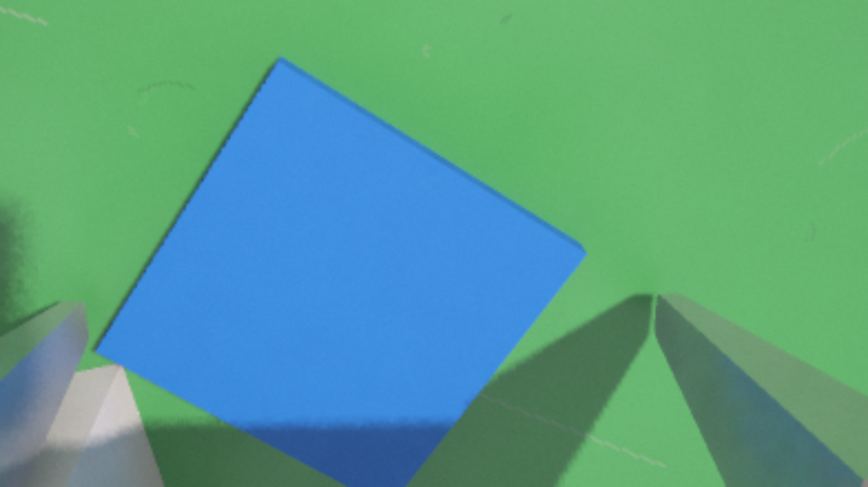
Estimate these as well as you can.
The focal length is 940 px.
Question: Is the separation between the surface at <802, 284> and the tool tip below 190 millimeters? Reply YES or NO.
Answer: YES.

Question: What horizontal-and-vertical displacement aligns the gripper with the tile? Report lengths in mm. No need to be exact. Positive means right and down.
Answer: (-6, -6)

